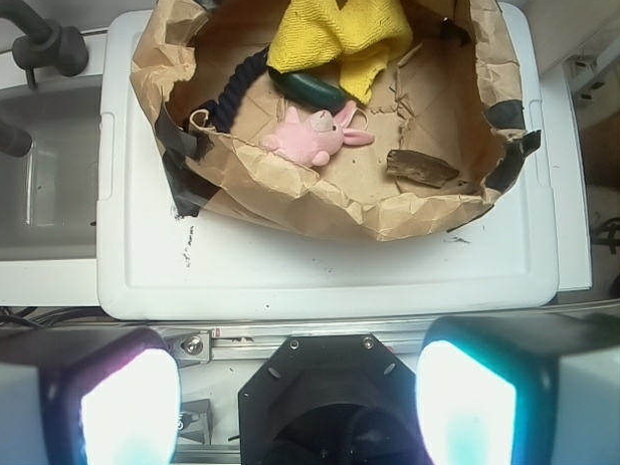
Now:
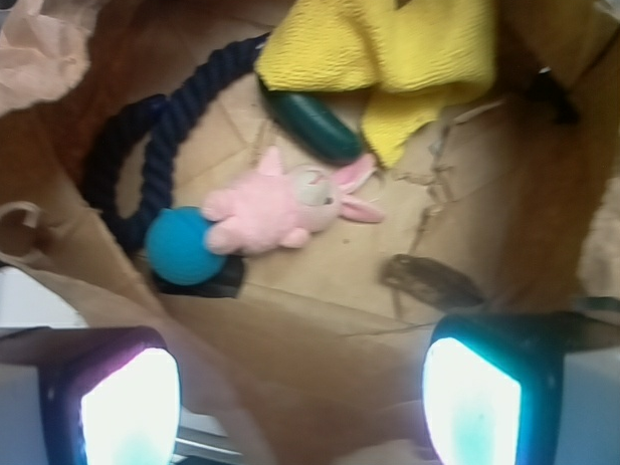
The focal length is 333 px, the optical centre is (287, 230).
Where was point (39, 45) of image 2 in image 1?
[168, 60]
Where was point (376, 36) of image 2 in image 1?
[332, 24]
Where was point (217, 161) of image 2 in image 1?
[256, 132]
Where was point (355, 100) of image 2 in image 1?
[332, 72]
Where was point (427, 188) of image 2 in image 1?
[396, 113]
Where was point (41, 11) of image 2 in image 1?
[165, 42]
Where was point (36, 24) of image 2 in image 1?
[165, 49]
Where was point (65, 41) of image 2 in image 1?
[181, 56]
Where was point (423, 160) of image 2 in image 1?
[387, 97]
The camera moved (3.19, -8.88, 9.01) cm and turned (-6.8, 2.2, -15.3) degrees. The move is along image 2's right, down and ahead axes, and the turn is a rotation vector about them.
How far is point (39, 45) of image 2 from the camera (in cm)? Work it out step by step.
Match in image 1: (168, 60)
Lens distortion: too large to triangulate
Estimated depth ≈ 9.8 cm
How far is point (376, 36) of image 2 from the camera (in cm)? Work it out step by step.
Match in image 1: (332, 24)
Lens distortion: too large to triangulate
Estimated depth ≈ 14.3 cm
